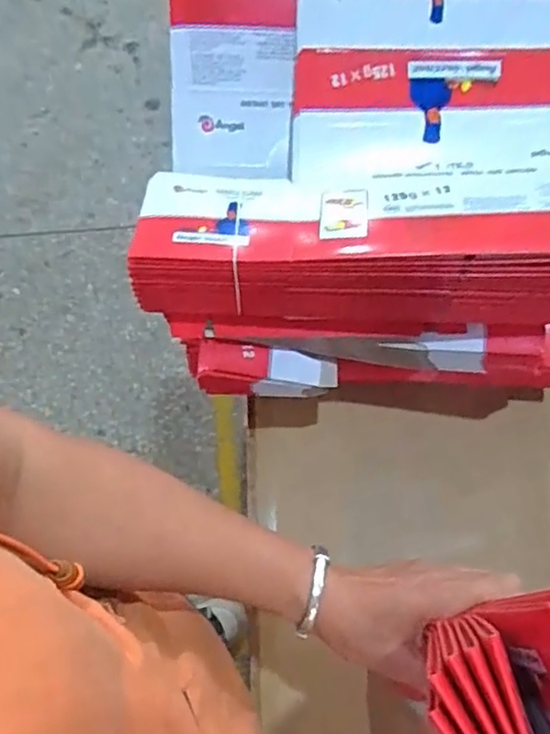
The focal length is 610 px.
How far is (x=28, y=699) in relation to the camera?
164mm

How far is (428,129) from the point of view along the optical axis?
51.2cm

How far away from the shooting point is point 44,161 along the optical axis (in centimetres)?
153.7

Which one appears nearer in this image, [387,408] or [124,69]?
[387,408]

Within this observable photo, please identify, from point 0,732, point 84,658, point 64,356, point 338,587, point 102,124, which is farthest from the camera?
point 102,124

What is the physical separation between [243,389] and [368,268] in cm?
15.6

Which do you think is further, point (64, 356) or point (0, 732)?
point (64, 356)

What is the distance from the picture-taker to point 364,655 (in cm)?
33.8

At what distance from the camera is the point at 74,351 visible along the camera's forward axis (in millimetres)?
1385

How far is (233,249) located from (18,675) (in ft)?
1.086

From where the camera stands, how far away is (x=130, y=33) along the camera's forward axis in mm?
1665

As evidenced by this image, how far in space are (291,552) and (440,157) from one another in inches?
12.77

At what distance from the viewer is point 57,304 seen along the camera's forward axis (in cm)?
142.0

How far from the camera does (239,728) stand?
34.7 centimetres

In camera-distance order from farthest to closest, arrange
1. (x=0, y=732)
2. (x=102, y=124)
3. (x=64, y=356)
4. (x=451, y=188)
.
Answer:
(x=102, y=124), (x=64, y=356), (x=451, y=188), (x=0, y=732)

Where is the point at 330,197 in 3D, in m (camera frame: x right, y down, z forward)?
(0.043, -0.120, 0.488)

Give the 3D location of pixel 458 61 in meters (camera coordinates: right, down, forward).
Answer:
(0.145, -0.229, 0.526)

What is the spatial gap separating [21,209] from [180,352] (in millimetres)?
505

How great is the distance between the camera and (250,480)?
1.868 feet

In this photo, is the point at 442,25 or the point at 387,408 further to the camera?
the point at 387,408

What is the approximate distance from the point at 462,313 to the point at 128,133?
1.298m

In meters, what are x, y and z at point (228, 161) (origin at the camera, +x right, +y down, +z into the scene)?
(-0.037, -0.161, 0.545)

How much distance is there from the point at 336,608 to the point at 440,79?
0.416 metres
